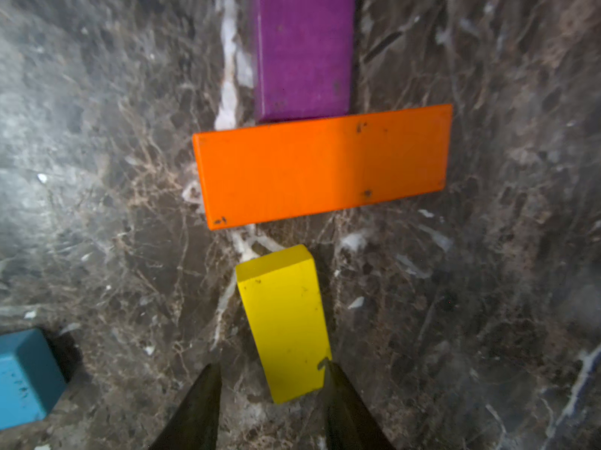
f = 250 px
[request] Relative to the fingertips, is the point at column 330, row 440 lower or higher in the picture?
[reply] Lower.
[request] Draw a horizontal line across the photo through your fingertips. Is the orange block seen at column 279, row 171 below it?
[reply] No.
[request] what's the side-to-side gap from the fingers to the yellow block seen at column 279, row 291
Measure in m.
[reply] 0.004 meters to the right.
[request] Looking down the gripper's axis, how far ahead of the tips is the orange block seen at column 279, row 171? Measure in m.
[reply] 0.019 meters.
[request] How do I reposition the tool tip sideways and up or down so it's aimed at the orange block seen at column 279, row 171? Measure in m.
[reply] 0.003 meters to the right and 0.067 meters up.
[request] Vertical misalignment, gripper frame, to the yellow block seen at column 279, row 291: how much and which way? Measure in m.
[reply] 0.026 meters up.
